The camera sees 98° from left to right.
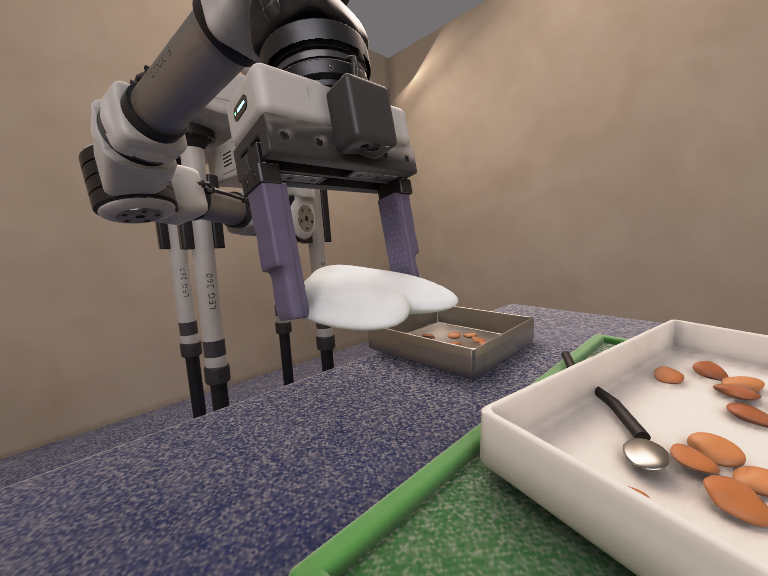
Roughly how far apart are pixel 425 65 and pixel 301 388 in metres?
2.94

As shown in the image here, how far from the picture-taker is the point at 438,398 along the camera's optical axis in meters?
0.46

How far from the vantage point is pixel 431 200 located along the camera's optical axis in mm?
2810

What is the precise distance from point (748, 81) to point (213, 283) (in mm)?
2307

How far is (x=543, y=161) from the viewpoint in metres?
2.13

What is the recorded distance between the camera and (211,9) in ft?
0.73

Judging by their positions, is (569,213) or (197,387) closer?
(197,387)

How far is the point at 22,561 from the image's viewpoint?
0.24 meters

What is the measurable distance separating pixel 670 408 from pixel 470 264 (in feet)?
7.63

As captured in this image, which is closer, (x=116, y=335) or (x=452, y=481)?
(x=452, y=481)

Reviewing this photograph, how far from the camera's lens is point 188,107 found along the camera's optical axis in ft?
0.97

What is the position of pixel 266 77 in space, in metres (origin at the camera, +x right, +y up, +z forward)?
(-0.059, 0.106, 0.167)

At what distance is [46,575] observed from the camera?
233 millimetres

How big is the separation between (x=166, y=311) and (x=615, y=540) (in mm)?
2258

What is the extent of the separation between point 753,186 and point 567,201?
774 millimetres

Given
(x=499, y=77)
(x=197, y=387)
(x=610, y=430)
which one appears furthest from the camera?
(x=499, y=77)

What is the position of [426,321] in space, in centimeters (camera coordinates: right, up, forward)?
(10.2, -8.1, 80.0)

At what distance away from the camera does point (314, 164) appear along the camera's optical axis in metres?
0.19

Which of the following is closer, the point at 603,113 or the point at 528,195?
the point at 603,113

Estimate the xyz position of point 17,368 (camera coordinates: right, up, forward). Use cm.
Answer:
(-172.4, -37.9, 156.4)

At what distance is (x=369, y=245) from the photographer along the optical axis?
9.774 ft

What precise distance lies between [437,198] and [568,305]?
1.29 meters

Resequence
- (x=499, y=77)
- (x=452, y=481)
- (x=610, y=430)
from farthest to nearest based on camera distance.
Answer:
(x=499, y=77) > (x=610, y=430) > (x=452, y=481)
